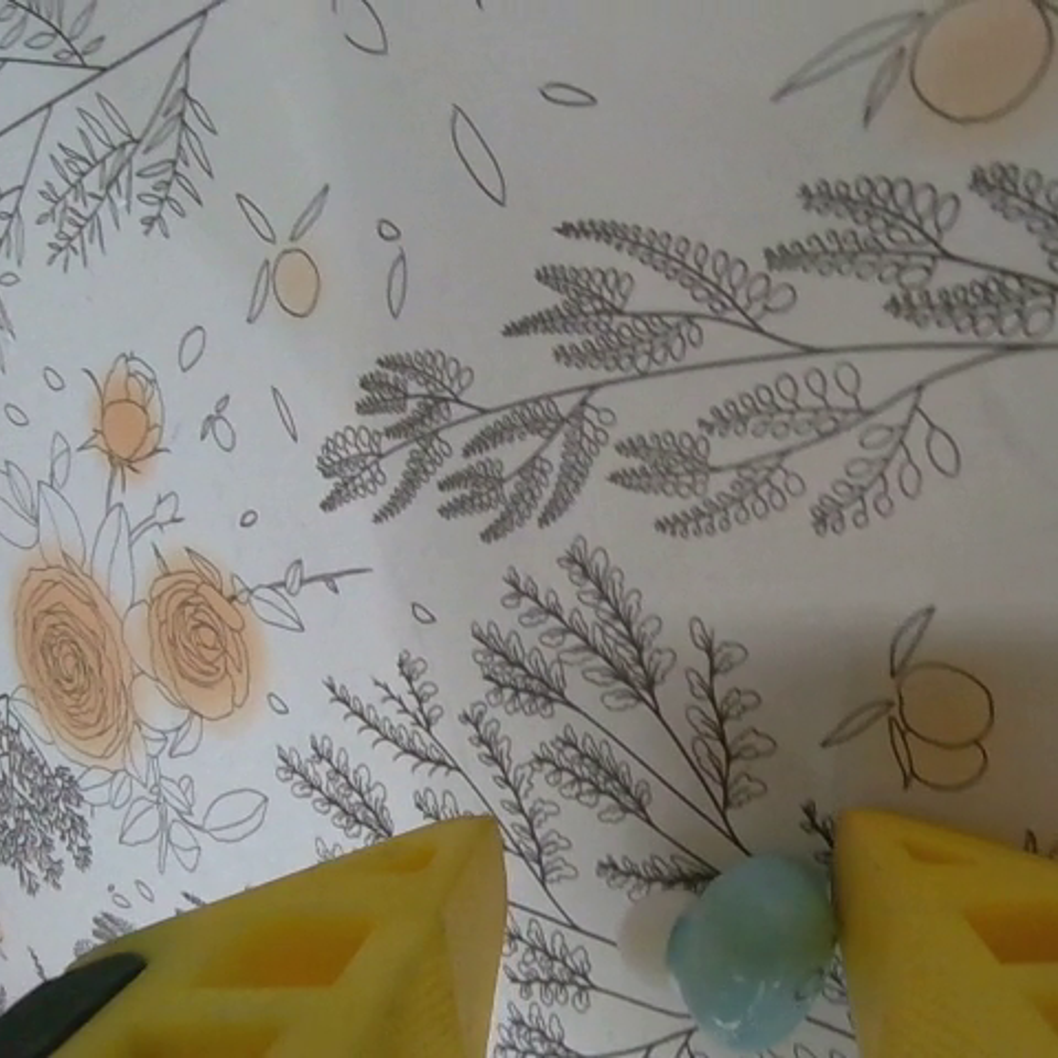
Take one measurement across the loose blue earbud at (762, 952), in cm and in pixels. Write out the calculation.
Actual size ≈ 1.6 cm
Opposite edges: (703, 893), (812, 1002)
Size in the image = √((812 - 703)² + (1002 - 893)²) = 154 px
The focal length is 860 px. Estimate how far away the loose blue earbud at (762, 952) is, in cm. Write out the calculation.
Distance = focal length · actual size / size in the image = 860 · 1.6 / 154 = 8.9 cm
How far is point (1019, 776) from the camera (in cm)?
8.4
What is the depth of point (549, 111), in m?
0.095
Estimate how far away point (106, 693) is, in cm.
16.1
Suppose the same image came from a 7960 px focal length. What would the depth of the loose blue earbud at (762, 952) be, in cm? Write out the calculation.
Distance = focal length · actual size / size in the image = 7960 · 1.6 / 154 = 82.7 cm
